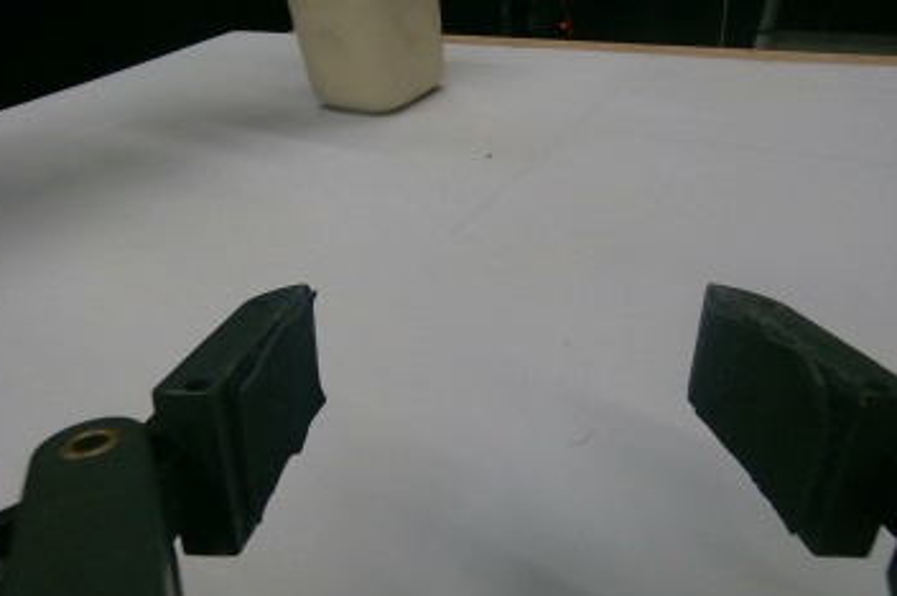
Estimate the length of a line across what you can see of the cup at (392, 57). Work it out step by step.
True size ≈ 9.4 cm
Edge pixels: (304, 57), (442, 57)
Size in pixels = 442 - 304 = 138 px
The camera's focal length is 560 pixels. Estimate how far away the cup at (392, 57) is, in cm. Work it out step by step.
Depth = focal length * true size / size in pixels = 560 * 9.4 / 138 = 38.1 cm
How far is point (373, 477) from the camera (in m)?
0.16
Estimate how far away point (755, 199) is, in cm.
24.7
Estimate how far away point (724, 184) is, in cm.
26.0
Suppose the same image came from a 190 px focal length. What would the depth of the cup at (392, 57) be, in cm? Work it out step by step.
Depth = focal length * true size / size in pixels = 190 * 9.4 / 138 = 12.9 cm
